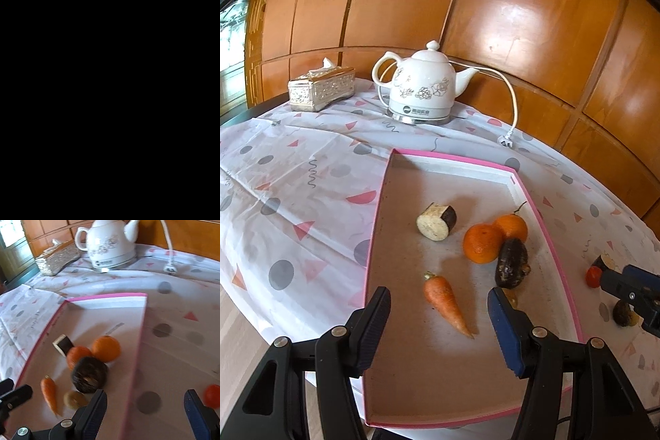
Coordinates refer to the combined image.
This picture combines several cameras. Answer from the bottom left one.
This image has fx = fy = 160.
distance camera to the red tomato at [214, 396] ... 0.138 m
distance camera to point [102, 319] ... 0.298 m
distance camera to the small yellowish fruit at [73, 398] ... 0.179 m
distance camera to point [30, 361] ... 0.250 m
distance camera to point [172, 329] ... 0.241 m
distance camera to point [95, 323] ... 0.298 m
